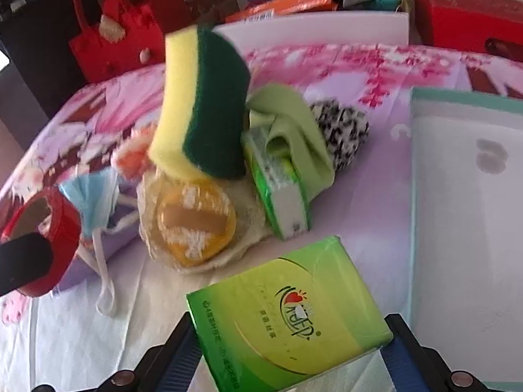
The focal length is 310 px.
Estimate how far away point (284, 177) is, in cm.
17.0
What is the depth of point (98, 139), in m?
0.342
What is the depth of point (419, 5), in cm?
44.4
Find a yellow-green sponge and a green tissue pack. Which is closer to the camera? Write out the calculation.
Yellow-green sponge: pixel (198, 135), depth ≈ 15.6 cm
Green tissue pack: pixel (284, 321), depth ≈ 10.1 cm
Compare the depths: 10.1 < 15.6
Answer: green tissue pack
